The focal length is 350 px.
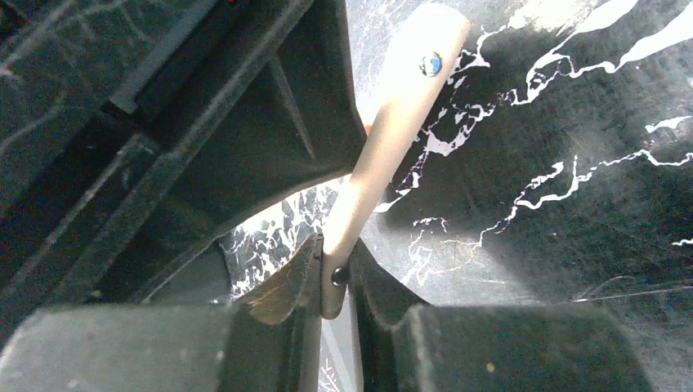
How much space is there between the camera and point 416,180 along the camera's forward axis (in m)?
0.172

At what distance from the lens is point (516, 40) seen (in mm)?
126

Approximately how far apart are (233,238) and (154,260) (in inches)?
12.32

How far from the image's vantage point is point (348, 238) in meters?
0.116

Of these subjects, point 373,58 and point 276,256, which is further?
point 276,256

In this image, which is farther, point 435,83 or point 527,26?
point 527,26

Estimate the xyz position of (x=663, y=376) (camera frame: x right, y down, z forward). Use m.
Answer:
(0.100, 0.055, 0.108)

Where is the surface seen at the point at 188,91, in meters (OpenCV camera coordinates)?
(-0.029, -0.021, 0.067)

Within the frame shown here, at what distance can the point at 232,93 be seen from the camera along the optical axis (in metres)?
0.066

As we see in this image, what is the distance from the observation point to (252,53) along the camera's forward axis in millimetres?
67

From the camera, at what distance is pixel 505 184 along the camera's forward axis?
13.8 centimetres

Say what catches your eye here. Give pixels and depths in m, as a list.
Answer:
- card holder [393,135]: 0.106 m

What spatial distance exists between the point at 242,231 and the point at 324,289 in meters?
0.247

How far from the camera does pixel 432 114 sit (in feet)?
0.522

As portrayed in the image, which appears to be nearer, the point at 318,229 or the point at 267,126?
the point at 267,126

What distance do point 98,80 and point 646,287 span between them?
0.147 meters

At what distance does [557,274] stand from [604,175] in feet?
0.127

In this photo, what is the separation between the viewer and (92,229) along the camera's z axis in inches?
2.18
